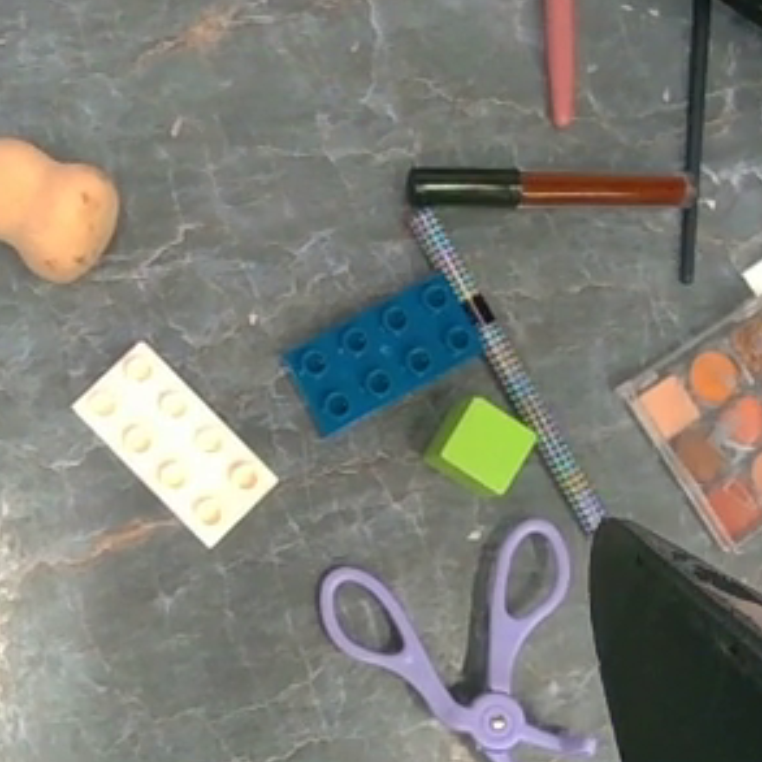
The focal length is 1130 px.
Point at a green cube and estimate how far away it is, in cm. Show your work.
Position in the image: (482, 443)
Endpoints: (442, 423), (518, 468)
Apparent span = √((518 - 442)² + (468 - 423)²) = 88 px
True span ≈ 2.9 cm
Depth = focal length · true span / apparent span = 1130 · 2.9 / 88 = 37.2 cm
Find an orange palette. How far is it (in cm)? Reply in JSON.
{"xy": [737, 412], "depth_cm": 39.8}
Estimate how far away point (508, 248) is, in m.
0.401
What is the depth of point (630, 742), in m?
0.131
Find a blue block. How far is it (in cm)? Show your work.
Position in the image: (407, 341)
Endpoints: (302, 396), (464, 313)
Apparent span = √((464 - 302)² + (396 - 313)²) = 182 px
True span ≈ 6.3 cm
Depth = focal length · true span / apparent span = 1130 · 6.3 / 182 = 39.1 cm
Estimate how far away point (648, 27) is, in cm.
41.8
